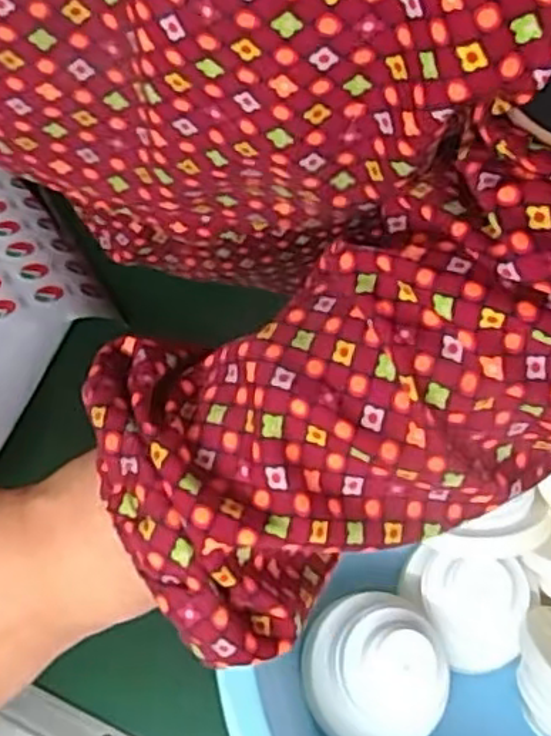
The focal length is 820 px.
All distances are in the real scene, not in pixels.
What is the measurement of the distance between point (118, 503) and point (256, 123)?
13.5 centimetres

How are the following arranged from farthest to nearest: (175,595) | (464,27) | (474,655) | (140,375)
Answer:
(474,655)
(140,375)
(175,595)
(464,27)

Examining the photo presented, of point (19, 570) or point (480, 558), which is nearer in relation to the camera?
point (19, 570)

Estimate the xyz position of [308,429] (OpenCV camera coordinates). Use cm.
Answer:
(1.1, 2.0, 26.6)

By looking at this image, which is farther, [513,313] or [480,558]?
[480,558]

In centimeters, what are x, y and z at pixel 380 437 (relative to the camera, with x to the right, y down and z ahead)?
(3.4, 2.2, 26.0)

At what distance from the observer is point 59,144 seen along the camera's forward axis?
32.1cm

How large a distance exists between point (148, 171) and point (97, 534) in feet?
0.457

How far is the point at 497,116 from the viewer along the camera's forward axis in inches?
9.58

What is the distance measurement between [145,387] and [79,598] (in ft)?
0.258

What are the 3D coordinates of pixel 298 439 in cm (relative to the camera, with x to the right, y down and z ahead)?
(0.8, 2.3, 26.8)

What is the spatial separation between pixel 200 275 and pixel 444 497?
271mm

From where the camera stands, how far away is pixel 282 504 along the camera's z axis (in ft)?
0.866

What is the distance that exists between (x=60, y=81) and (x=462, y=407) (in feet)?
0.589

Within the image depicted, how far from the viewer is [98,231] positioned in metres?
0.491

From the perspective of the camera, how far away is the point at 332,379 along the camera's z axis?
0.866 feet

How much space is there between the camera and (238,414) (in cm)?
27.8

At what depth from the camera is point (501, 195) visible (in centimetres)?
23.6

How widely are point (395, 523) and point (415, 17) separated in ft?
0.530

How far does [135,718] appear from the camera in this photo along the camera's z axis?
0.480 metres

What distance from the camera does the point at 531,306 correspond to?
23.4 cm

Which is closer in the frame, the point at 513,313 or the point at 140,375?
the point at 513,313

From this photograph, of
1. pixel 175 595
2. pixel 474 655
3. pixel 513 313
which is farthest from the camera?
pixel 474 655
